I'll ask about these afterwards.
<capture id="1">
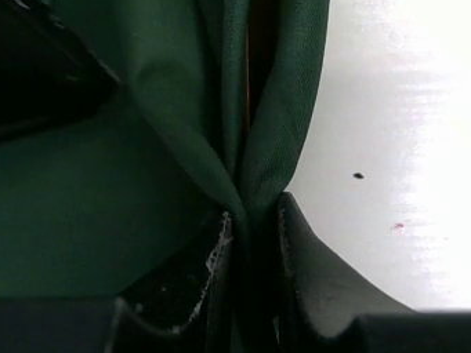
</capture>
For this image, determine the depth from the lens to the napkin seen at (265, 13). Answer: It's about 142 millimeters away.
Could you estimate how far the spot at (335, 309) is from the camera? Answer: That's 78 millimeters.
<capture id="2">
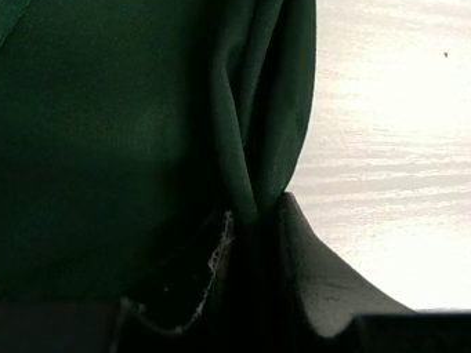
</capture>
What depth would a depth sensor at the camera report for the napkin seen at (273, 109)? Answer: Estimated at 143 millimeters.
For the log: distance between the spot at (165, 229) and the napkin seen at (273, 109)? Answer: roughly 42 millimeters
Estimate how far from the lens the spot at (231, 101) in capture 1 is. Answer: About 145 millimeters.
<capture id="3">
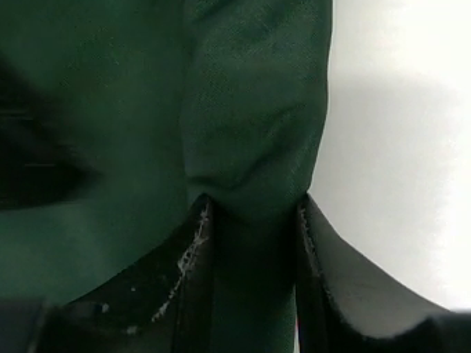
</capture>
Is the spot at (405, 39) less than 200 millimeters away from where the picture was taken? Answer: Yes.
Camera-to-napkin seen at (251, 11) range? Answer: Roughly 131 millimeters.
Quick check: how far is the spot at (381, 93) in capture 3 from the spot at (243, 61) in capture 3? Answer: 40 millimeters or so.
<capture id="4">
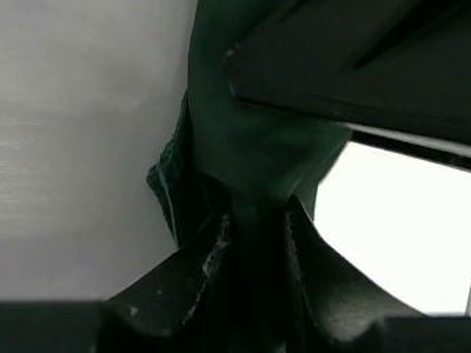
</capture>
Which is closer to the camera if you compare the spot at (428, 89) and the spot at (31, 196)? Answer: I'd say the spot at (428, 89).
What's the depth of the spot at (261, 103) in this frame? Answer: Roughly 114 millimeters.
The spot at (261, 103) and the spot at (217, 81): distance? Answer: Roughly 21 millimeters in a straight line.
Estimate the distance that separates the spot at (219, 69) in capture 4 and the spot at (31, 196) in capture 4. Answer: I'd say 52 millimeters.
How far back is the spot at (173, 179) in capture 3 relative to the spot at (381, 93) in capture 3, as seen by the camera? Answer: Roughly 22 millimeters.
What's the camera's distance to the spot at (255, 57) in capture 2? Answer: 140 millimeters.
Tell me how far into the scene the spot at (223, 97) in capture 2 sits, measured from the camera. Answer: The spot at (223, 97) in capture 2 sits about 137 millimeters away.
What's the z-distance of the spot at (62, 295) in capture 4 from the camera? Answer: That's 131 millimeters.
